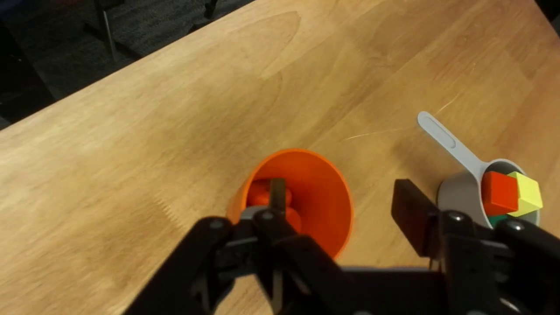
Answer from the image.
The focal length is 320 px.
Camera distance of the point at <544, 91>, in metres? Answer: 0.492
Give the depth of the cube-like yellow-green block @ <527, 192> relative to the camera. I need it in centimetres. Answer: 31.1
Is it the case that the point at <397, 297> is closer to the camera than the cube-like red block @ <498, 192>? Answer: yes
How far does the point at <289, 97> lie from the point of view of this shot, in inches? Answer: 12.3
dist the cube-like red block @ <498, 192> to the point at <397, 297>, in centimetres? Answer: 26.9
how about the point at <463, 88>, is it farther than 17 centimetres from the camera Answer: yes
